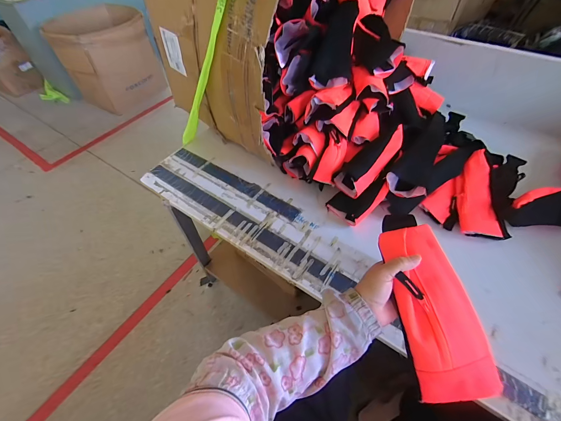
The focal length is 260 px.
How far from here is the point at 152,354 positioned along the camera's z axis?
3.757 ft

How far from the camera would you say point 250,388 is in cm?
29.9

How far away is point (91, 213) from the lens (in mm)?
1553

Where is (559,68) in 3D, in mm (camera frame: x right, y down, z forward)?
(696, -353, 657)

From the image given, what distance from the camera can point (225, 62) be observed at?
22.31 inches

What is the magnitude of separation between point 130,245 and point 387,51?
146.1 centimetres

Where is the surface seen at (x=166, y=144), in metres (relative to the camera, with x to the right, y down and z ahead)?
(-0.842, -0.485, 1.954)

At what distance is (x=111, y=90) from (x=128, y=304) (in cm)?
167.4

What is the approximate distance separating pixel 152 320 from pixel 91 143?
5.046ft

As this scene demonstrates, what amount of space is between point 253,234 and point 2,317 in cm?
131.9

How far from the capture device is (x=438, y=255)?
37.6cm

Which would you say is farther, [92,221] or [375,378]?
[92,221]

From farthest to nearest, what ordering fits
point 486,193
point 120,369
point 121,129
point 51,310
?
point 121,129
point 51,310
point 120,369
point 486,193

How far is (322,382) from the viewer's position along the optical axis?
35.0 centimetres

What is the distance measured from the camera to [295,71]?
644 mm

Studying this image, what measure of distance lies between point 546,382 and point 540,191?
15.77 inches

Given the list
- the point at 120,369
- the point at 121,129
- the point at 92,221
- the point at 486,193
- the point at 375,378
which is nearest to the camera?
the point at 486,193

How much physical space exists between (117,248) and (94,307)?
30.4cm

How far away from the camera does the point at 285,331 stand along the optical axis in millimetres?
352

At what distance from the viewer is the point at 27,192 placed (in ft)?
5.623

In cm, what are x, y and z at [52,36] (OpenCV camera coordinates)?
(-151.6, -115.7, 176.0)

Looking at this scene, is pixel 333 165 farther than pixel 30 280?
No

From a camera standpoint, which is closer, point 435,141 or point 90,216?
point 435,141
